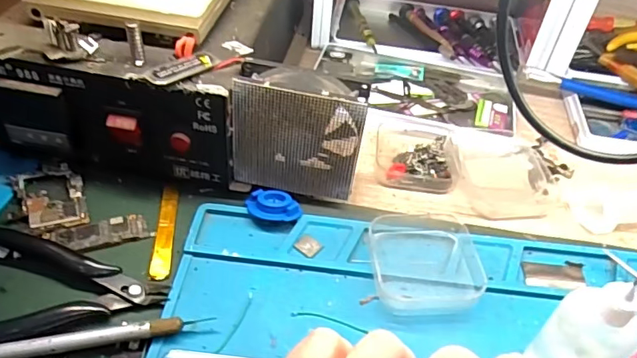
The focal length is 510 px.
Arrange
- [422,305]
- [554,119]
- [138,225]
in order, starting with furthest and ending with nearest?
1. [554,119]
2. [138,225]
3. [422,305]

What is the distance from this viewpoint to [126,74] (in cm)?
29.2

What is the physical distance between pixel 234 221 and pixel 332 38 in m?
0.235

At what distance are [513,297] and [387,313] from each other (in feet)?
0.254

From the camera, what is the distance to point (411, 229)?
1.088 ft

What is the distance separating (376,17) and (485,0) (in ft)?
0.396

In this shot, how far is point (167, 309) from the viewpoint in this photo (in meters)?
0.284

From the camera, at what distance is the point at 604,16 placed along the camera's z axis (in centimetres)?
51.8

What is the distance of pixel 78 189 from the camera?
13.44 inches

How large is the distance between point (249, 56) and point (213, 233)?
113 millimetres

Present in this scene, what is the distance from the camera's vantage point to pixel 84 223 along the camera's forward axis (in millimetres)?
324

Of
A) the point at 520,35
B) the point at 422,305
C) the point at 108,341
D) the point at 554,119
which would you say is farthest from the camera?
the point at 520,35

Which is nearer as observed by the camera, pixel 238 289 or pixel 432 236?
pixel 238 289

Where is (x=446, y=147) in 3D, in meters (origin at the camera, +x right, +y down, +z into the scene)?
(0.094, -0.023, 0.373)

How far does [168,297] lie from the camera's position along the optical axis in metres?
0.289

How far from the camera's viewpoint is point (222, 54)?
0.313 metres

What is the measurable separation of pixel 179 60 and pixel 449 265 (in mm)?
205

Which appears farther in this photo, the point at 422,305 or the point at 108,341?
the point at 422,305

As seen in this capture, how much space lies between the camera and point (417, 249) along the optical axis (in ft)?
1.054

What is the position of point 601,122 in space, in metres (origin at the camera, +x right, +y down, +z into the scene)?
(0.249, -0.050, 0.447)

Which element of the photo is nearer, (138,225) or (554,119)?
(138,225)

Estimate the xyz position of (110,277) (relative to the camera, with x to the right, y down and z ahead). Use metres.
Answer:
(-0.119, 0.057, 0.291)

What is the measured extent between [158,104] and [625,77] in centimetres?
41.1
